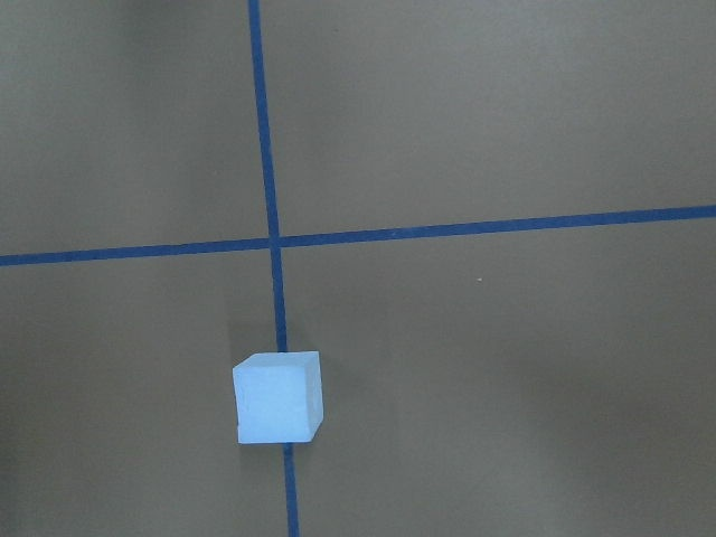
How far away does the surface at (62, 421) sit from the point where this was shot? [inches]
about 19.7 inches
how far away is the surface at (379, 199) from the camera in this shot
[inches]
about 18.0 inches
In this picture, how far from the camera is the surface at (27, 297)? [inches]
about 19.7 inches
